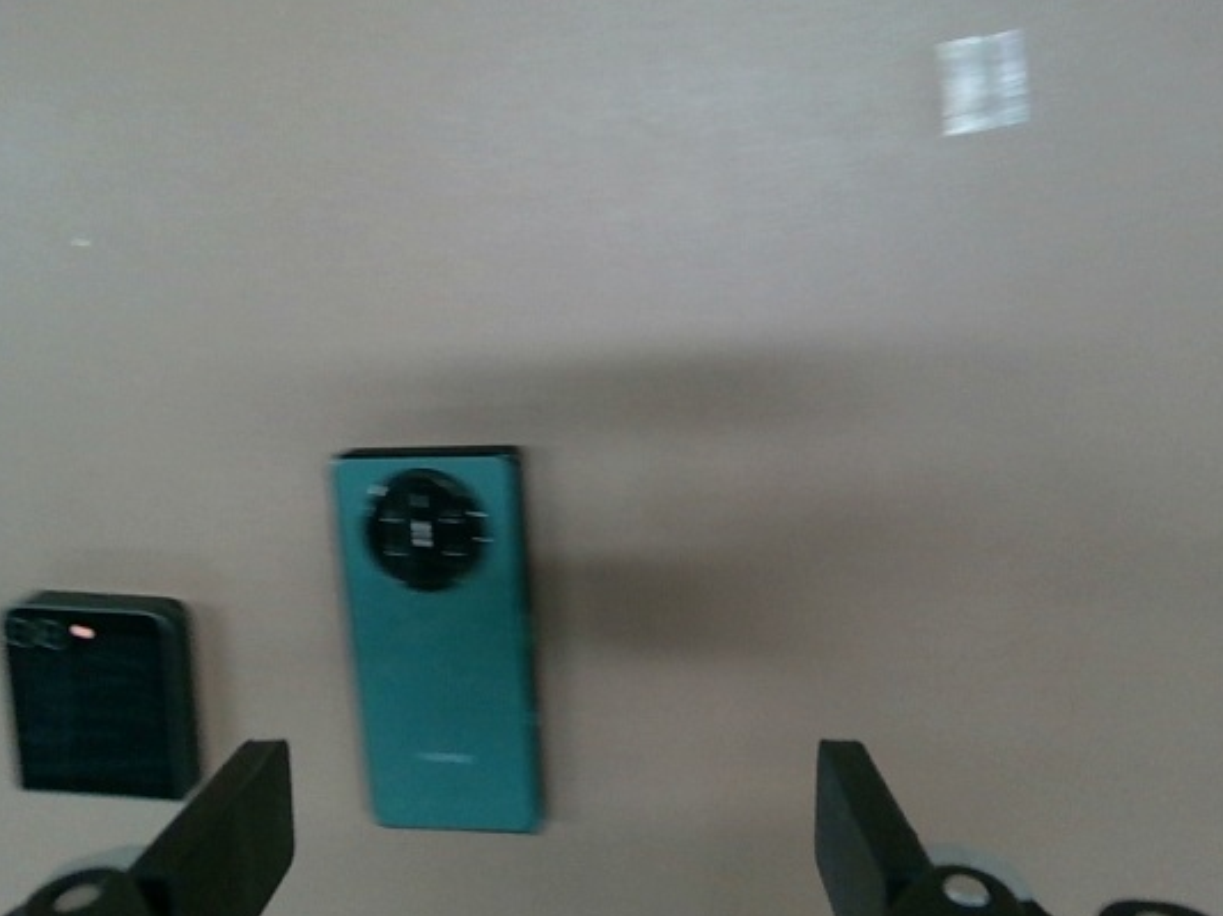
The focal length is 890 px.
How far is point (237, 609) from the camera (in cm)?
35.5
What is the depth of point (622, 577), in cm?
33.5
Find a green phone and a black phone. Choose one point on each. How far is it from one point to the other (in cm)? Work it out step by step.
Green phone: at (439, 641), depth ≈ 33.5 cm
Black phone: at (97, 696), depth ≈ 35.3 cm
Offset across the image ≈ 14.3 cm
Depth offset = 35.3 - 33.5 = 1.8 cm
Straight-line distance = √(offset across the image² + depth offset²) = √(14.3² + 1.8²) = 14.4 cm
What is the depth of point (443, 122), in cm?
30.5
